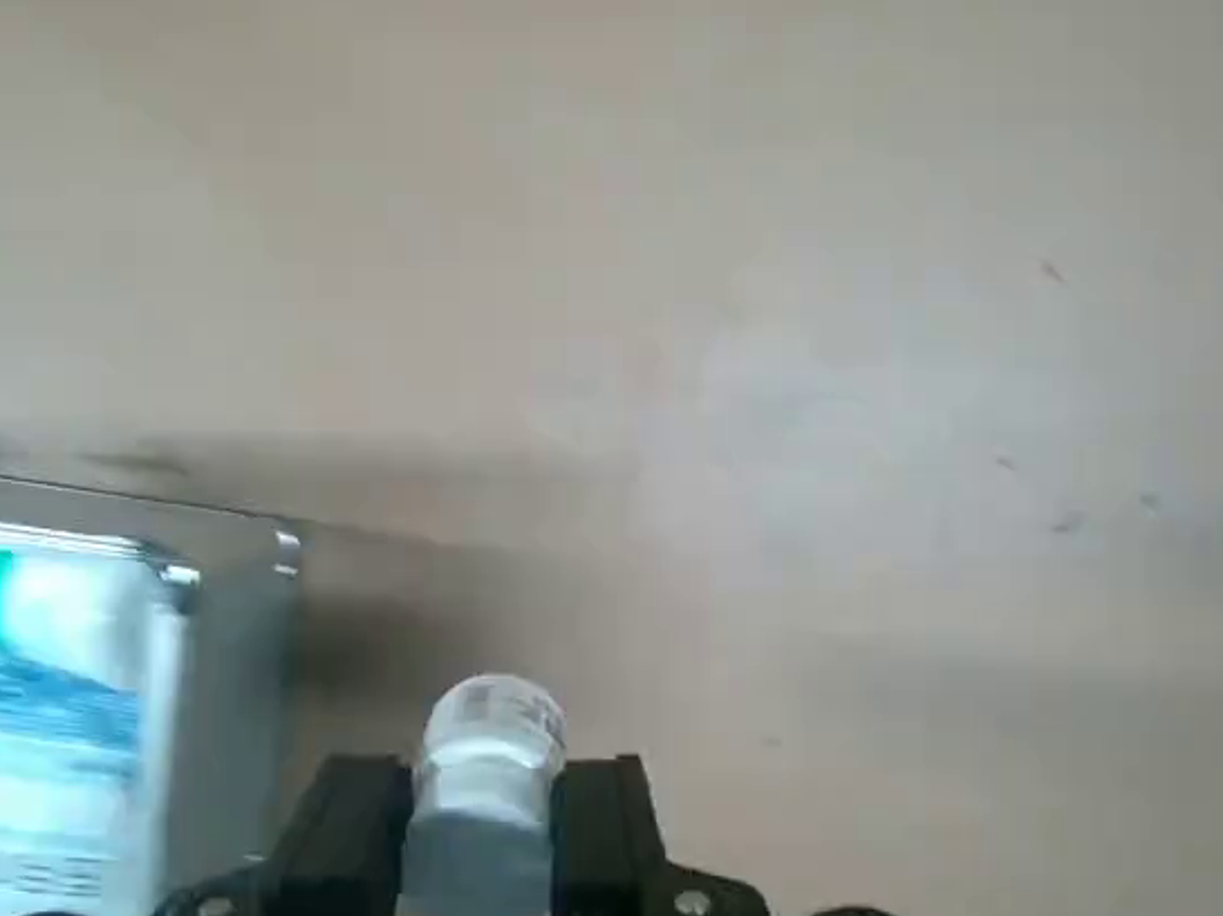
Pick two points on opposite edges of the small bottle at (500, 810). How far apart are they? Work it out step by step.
Physical span ≈ 2.0 cm
Endpoints: (414, 801), (550, 816)
Apparent span = √((550 - 414)² + (816 - 801)²) = 137 px
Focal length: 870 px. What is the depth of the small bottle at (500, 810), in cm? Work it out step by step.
Distance = focal length × physical span / apparent span = 870 × 2.0 / 137 = 12.7 cm
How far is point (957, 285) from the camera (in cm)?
34.7
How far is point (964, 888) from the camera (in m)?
0.368
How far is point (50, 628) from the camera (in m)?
0.259
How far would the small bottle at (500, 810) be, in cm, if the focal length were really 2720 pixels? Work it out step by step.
Distance = focal length × physical span / apparent span = 2720 × 2.0 / 137 = 39.7 cm
